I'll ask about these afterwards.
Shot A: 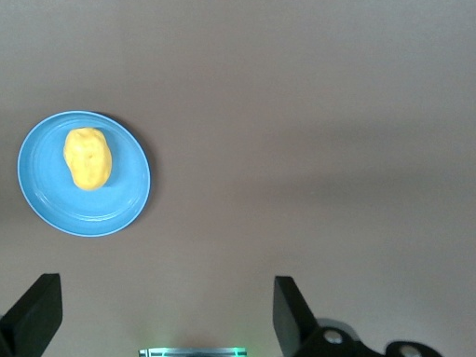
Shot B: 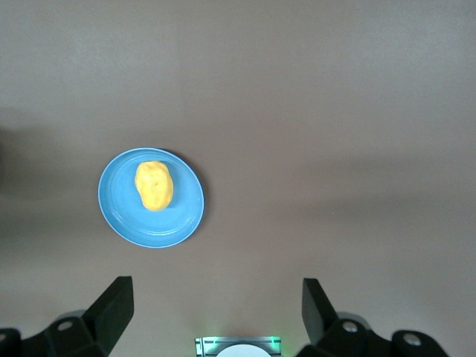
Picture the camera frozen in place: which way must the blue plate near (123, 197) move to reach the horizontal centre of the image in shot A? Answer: right
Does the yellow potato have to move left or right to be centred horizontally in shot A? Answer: right
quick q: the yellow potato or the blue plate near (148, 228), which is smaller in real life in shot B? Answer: the yellow potato
